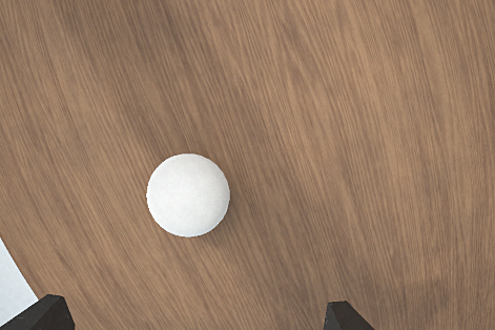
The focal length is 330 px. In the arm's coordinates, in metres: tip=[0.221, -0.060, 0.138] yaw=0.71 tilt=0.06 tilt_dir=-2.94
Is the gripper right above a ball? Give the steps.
Ball: pixel (188, 194)
Where the gripper would land: (224, 189)
Offset right in the picture: about -0.020 m
Offset up in the picture: about 0.003 m
Picture right, in the arm's axes = (cos(yaw), sin(yaw)) = (cos(0.71), sin(0.71)) = (0.758, 0.652)
Picture up, in the arm's axes = (-sin(yaw), cos(yaw)) = (-0.652, 0.758)
Move = offset right * picture right + offset up * picture up = -0.020 * (0.758, 0.652) + 0.003 * (-0.652, 0.758) = (-0.017, -0.011) m
Goal = tip + move = (0.221, -0.060) + (-0.017, -0.011) = (0.204, -0.071) m
Distance to move = sqrt((-0.017)^2 + (-0.011)^2) = 0.02025 m
Lined up (within 0.02 m)? 0.02025 >= 0.02, so no
